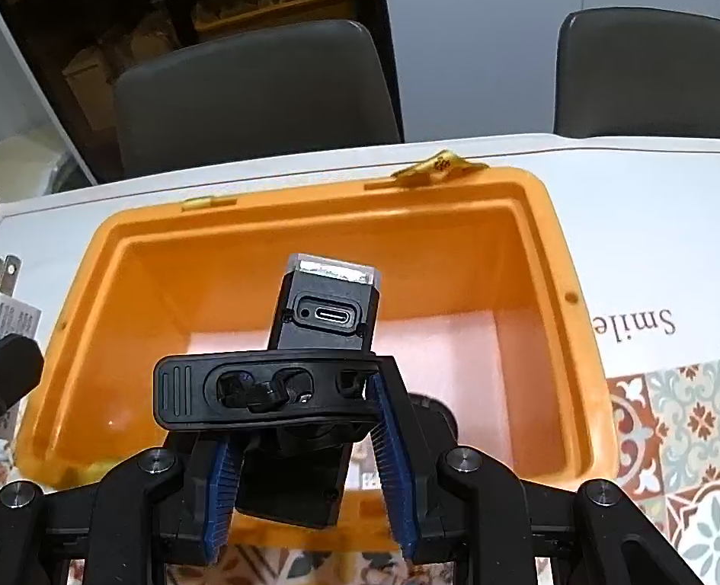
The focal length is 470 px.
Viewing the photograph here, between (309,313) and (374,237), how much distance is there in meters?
0.18

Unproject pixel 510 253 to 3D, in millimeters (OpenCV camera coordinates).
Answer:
(95, -23, 285)

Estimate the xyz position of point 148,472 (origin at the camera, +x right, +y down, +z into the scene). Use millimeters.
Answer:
(-36, 32, 71)

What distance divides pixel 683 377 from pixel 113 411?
42.6 cm

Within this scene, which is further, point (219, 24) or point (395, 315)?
point (219, 24)

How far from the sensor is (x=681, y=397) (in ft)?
1.00

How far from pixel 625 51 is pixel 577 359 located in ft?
1.46

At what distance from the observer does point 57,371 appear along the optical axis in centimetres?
22.6

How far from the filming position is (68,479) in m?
0.18

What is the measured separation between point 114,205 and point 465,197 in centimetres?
46.2

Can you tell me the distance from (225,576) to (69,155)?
1302 millimetres

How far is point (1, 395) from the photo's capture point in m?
0.10

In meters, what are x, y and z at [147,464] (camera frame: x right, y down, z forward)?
(-0.037, 0.031, 0.073)

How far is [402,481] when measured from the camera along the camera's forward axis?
7.7cm

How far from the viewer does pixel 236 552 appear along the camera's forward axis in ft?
0.95

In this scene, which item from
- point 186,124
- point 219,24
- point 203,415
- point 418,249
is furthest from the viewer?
point 219,24

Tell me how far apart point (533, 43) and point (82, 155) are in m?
1.14

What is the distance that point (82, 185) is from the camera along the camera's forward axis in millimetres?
1234

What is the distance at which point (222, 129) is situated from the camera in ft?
1.87

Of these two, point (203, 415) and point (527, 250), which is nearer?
point (203, 415)

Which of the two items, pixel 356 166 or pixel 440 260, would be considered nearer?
pixel 440 260

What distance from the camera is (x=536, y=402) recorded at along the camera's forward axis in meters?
0.24

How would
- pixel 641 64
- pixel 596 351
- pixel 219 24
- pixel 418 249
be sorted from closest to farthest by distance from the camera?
1. pixel 596 351
2. pixel 418 249
3. pixel 641 64
4. pixel 219 24
